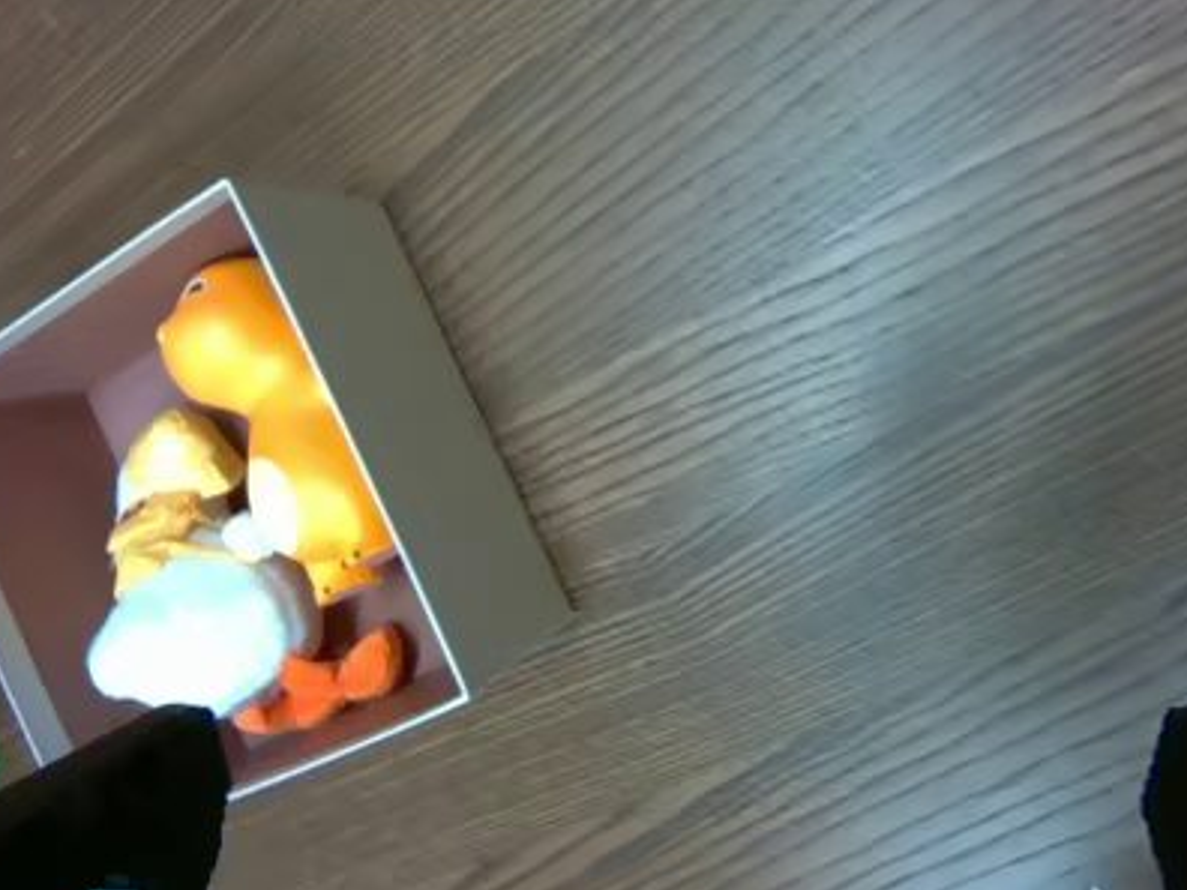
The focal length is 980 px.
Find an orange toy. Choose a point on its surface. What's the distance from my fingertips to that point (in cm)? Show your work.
Where the fingertips would meet: pixel (669, 763), depth ≈ 9.5 cm
Orange toy: pixel (232, 346), depth ≈ 36.1 cm
Forward = object depth - fingertip depth = 36.1 - 9.5 = 26.6 cm
Right of the fingertips ≈ -16.3 cm
Down from the fingertips ≈ -5.7 cm
Straight-line distance = √(forward² + right² + down²) = √(26.6² + (-16.3)² + (-5.7)²) = 31.7 cm
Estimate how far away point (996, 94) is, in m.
0.34
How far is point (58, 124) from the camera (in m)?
0.45
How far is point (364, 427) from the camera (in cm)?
32.5
